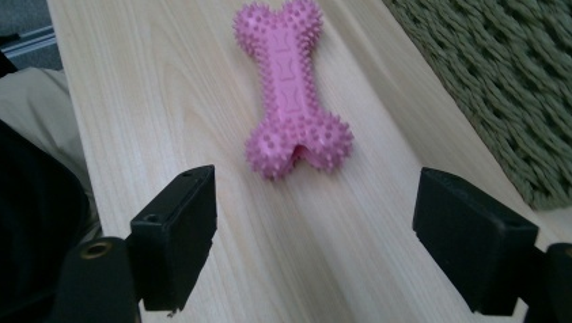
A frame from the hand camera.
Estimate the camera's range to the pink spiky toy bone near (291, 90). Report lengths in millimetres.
163
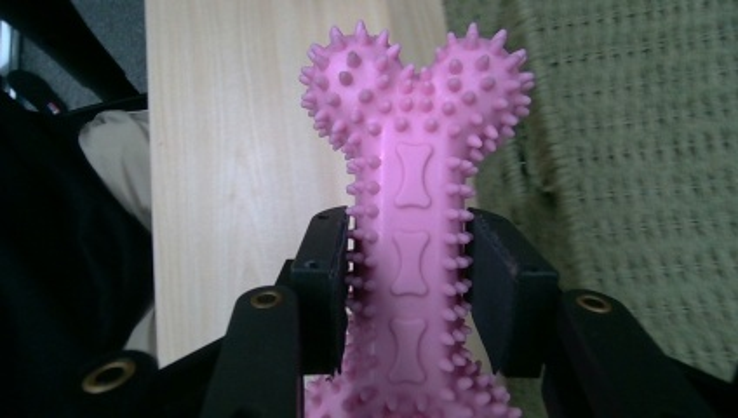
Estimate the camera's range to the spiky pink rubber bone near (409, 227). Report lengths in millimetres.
78
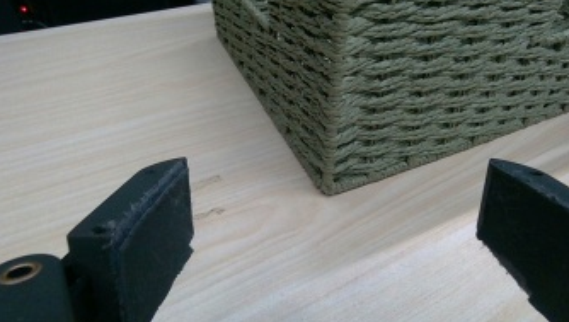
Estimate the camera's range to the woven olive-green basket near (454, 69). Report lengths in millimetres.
207
